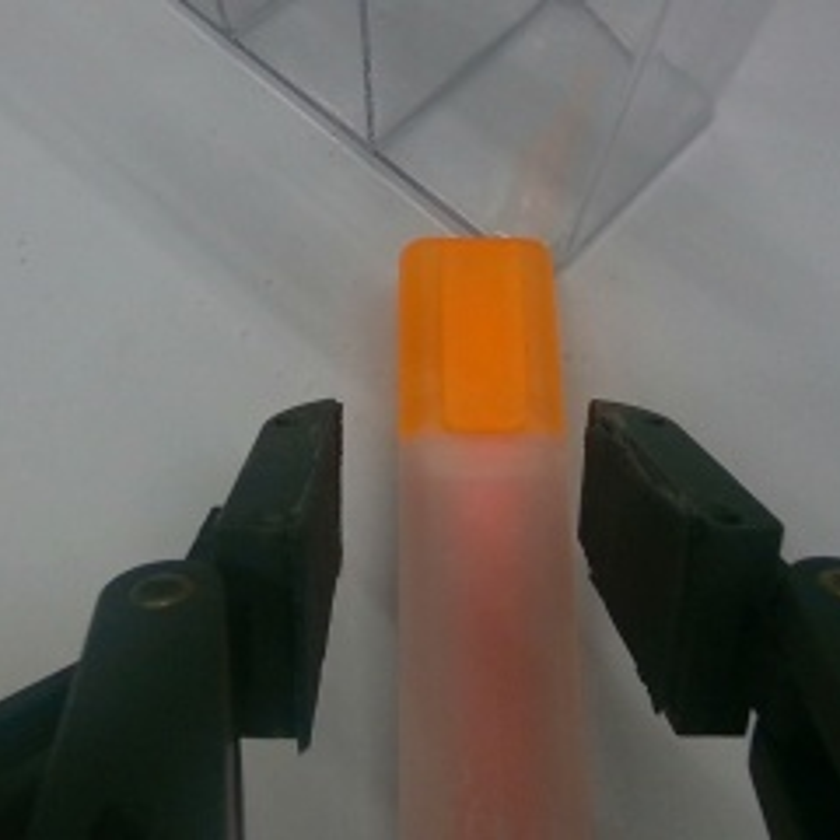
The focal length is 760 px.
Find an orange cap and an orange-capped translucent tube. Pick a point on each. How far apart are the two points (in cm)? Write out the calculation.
Orange cap: at (477, 323), depth ≈ 12.0 cm
Orange-capped translucent tube: at (495, 775), depth ≈ 8.5 cm
Difference across the image ≈ 5.5 cm
Depth difference = 12.0 - 8.5 = 3.5 cm
Distance = √(difference across the image² + depth difference²) = √(5.5² + 3.5²) = 6.5 cm
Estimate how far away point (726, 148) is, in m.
0.151
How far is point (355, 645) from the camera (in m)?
0.120
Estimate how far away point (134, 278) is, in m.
0.143
